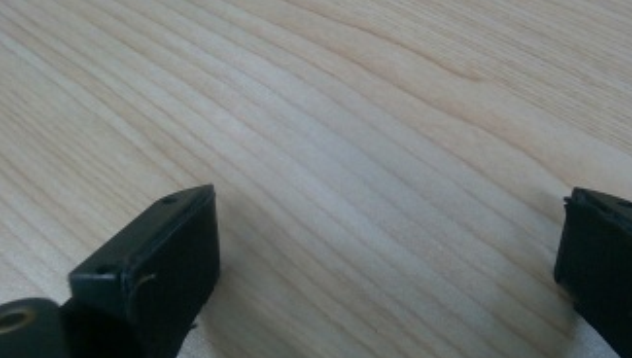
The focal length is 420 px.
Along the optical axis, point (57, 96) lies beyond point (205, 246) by 49 mm.
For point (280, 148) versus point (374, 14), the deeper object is point (374, 14).
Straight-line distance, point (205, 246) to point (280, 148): 44 mm.
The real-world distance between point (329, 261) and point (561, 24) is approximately 114 mm.
